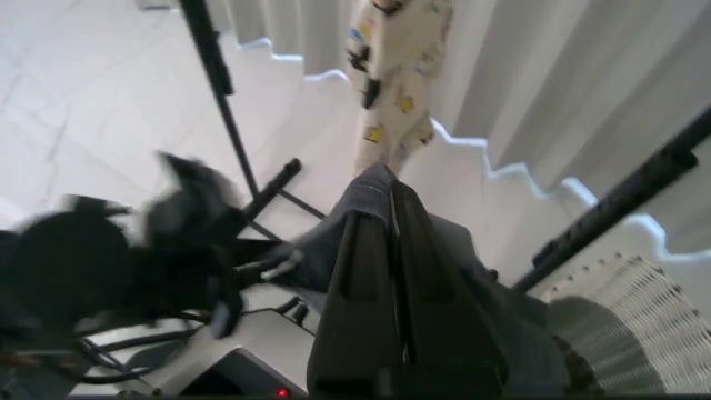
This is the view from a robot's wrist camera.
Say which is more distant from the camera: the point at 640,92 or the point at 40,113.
The point at 40,113
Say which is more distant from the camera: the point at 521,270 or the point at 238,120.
The point at 238,120
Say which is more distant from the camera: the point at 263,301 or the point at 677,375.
The point at 263,301
